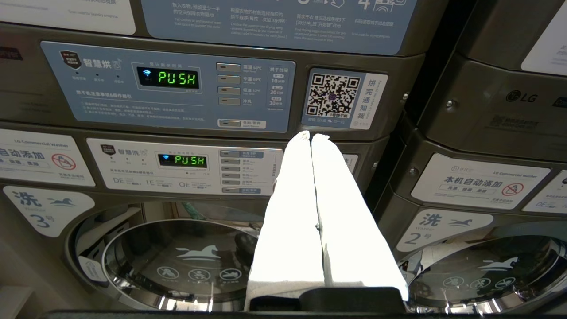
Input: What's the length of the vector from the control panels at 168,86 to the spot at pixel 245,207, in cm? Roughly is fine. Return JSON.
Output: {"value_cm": 25}
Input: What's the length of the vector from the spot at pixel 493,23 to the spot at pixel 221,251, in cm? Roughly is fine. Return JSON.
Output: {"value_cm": 61}
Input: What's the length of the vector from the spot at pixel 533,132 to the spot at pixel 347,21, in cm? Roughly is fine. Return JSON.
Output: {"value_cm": 33}
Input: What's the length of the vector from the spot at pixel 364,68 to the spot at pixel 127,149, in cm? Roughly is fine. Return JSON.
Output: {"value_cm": 34}
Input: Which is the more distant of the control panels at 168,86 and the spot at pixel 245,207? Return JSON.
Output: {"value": "spot at pixel 245,207"}
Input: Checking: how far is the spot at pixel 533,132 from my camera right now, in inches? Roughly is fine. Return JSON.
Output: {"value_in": 17}
